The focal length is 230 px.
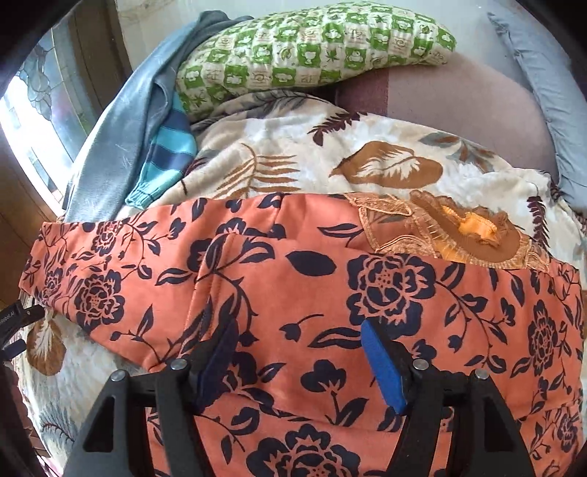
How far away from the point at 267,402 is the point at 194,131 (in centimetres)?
40.0

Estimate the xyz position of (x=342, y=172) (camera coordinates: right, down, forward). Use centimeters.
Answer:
(5.2, -10.1, 24.7)

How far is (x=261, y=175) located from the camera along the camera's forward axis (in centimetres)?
25.3

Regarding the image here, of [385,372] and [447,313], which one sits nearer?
[385,372]

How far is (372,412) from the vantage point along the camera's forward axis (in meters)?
0.112

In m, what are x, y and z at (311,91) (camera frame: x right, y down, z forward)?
(0.025, -0.300, 0.325)

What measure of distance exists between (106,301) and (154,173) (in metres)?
0.211

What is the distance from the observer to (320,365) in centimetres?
13.0

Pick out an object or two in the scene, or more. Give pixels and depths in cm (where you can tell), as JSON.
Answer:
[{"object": "green checked pillow", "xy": [311, 48]}, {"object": "orange flowered garment", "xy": [329, 294], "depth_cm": 15.1}]

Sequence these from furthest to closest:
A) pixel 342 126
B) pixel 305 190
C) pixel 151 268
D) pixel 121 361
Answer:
pixel 342 126, pixel 305 190, pixel 151 268, pixel 121 361

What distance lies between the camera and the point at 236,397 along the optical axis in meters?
0.122

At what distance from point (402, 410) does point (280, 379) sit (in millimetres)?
85

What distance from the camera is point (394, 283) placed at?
151 millimetres

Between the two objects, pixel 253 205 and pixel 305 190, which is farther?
pixel 305 190

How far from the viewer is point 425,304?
0.140 meters

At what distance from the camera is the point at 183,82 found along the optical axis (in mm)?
254

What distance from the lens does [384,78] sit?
0.292m
